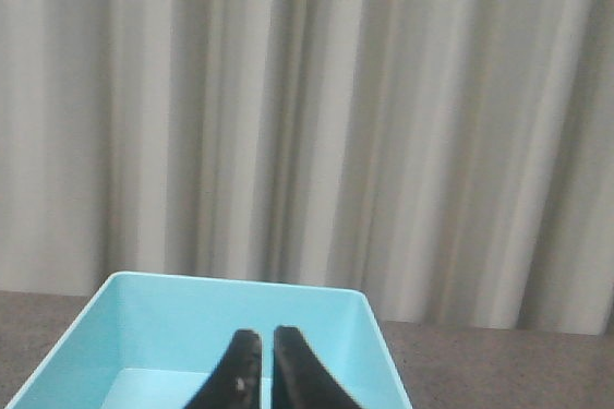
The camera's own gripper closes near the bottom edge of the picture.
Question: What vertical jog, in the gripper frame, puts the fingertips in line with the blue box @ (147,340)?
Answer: Down: 203 mm

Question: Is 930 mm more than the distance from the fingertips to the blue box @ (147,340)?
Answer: Yep

